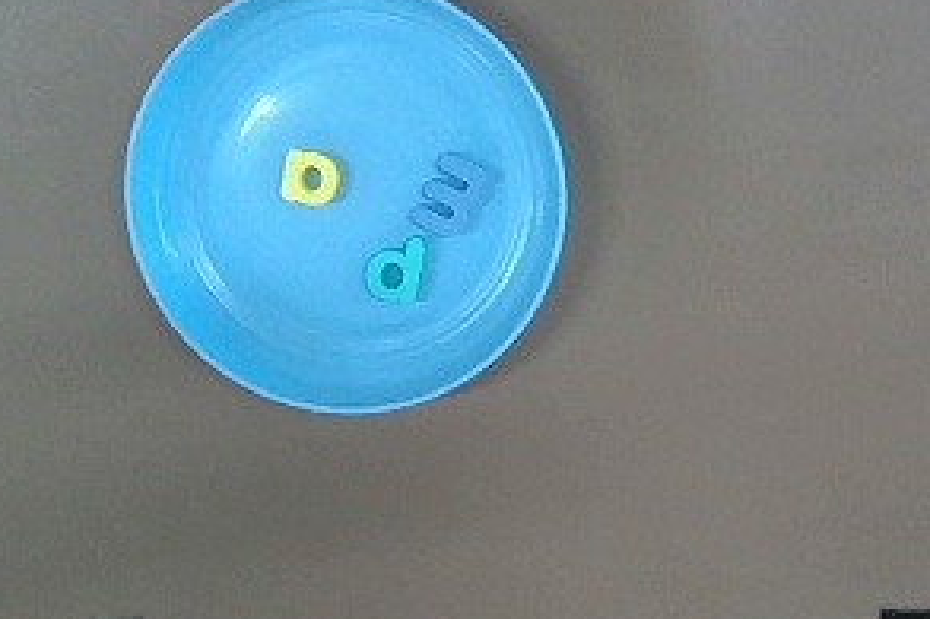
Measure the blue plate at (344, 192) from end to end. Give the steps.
Actual size ≈ 19.8 cm
Endpoints: (188, 36), (503, 350)
Apparent size = √((503 − 188)² + (350 − 36)²) = 445 px
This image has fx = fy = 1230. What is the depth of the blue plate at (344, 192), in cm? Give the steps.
Distance from the camera = focal length × actual size ÷ apparent size = 1230 × 19.8 ÷ 445 = 54.7 cm
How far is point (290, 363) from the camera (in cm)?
57.0
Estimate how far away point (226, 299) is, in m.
0.57
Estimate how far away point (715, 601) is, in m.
0.59
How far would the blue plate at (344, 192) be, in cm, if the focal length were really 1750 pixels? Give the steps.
Distance from the camera = focal length × actual size ÷ apparent size = 1750 × 19.8 ÷ 445 = 77.9 cm
